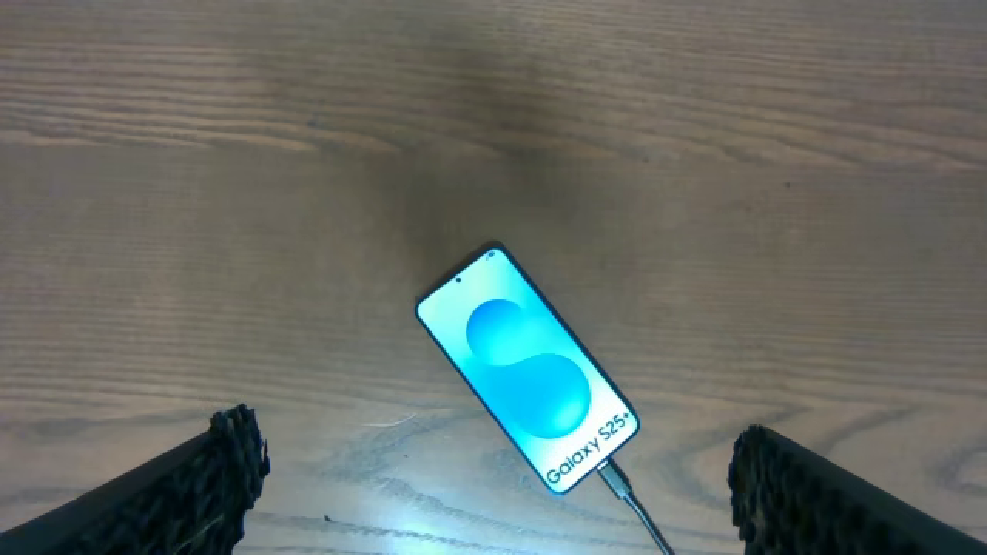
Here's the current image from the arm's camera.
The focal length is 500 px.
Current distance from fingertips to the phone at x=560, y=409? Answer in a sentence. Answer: From the end effector fingertips to the phone it is 243 millimetres.
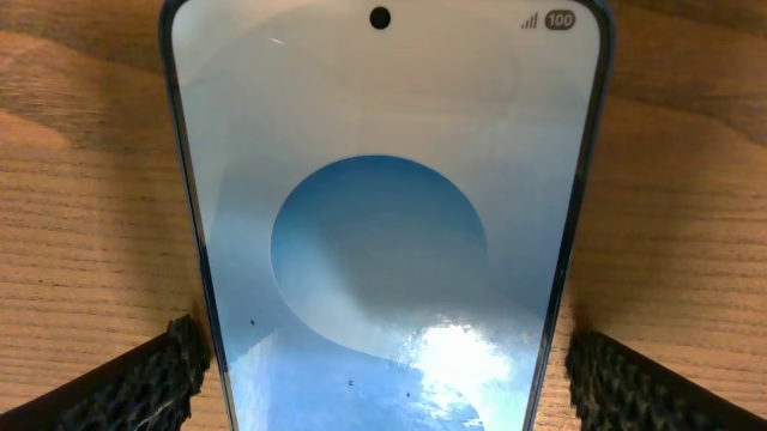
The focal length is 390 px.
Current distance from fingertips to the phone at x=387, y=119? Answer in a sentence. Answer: From the end effector fingertips to the phone it is 58 millimetres.
